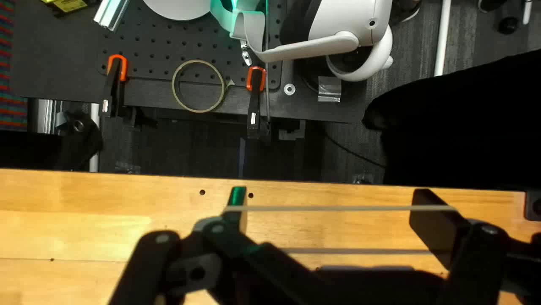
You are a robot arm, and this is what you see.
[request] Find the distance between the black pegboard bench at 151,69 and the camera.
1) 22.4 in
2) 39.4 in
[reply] 1)
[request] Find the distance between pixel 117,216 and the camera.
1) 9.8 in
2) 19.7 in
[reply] 2)
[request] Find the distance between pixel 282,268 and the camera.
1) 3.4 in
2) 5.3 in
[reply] 1)
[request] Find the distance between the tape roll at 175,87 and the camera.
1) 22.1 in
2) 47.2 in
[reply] 1)
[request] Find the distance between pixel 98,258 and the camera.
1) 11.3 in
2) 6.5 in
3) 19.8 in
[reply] 3)
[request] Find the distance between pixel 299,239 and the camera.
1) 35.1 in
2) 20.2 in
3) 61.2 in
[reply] 2)
